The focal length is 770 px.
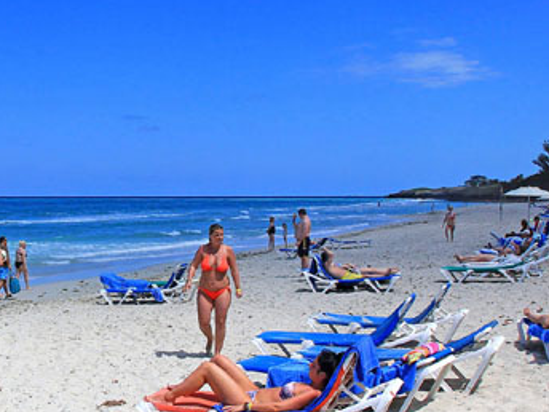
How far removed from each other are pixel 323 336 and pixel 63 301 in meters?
8.09

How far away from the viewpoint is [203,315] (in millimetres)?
7443

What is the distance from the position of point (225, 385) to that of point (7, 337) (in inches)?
190

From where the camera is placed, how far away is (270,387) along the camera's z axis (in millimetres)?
5566

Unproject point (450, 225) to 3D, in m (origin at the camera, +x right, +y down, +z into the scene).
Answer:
(5.93, 0.67, 27.04)

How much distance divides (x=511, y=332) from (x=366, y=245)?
1895 cm

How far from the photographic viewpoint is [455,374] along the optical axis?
21.9ft

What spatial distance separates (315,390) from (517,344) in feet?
11.4

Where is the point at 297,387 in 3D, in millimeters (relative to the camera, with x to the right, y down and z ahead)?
(142, 1160, 5024)

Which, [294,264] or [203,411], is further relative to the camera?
[294,264]

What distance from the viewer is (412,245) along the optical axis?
2714 cm

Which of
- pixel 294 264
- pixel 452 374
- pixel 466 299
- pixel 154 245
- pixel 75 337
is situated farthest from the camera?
pixel 154 245

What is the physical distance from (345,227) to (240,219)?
18.3m

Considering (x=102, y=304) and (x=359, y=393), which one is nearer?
(x=359, y=393)

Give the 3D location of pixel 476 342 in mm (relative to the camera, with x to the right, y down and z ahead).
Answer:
(1802, 1226, 7229)

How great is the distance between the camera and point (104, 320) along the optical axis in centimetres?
1067

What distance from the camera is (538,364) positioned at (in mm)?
6934

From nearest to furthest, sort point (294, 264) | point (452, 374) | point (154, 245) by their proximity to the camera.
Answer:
point (452, 374) < point (294, 264) < point (154, 245)

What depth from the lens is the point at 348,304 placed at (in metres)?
11.9

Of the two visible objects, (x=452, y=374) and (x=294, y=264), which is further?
(x=294, y=264)

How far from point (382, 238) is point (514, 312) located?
2225 centimetres

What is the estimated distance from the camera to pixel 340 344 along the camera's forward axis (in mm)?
6859

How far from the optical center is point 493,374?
665cm
